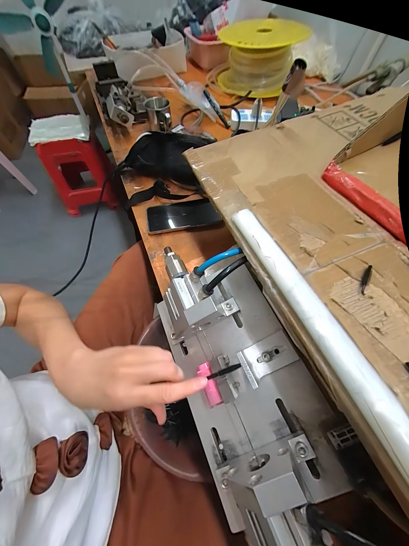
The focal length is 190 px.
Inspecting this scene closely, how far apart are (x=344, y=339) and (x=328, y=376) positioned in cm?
3.4

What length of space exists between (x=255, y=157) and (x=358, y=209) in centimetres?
16.8

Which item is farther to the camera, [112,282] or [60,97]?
[60,97]

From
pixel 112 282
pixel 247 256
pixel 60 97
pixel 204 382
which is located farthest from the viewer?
pixel 60 97

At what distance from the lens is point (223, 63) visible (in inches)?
30.28

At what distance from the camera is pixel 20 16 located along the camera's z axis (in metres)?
1.356

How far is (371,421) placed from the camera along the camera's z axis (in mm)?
141

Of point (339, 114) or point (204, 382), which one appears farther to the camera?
point (339, 114)

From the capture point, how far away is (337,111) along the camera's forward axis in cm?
36.4

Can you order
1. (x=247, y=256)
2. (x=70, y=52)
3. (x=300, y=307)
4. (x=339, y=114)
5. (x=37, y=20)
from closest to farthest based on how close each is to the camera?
(x=300, y=307) < (x=247, y=256) < (x=339, y=114) < (x=70, y=52) < (x=37, y=20)

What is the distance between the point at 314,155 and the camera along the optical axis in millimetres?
318

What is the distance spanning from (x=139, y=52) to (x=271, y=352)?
1025mm

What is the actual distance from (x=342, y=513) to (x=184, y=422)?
29.2 centimetres

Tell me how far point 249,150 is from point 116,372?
1.212 feet

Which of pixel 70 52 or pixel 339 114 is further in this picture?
pixel 70 52

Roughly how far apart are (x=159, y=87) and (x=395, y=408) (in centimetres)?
98.7

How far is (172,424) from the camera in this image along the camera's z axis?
0.423m

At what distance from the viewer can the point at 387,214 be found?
0.763 feet

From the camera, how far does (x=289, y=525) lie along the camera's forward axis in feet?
0.519

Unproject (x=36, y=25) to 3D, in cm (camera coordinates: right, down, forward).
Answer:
(-114.1, -167.8, 132.3)

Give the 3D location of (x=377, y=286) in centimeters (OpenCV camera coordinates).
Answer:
(17.6, 1.4, 19.7)

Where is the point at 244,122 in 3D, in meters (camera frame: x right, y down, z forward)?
(0.118, -0.449, 0.582)

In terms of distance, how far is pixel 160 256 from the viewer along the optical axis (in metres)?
0.392
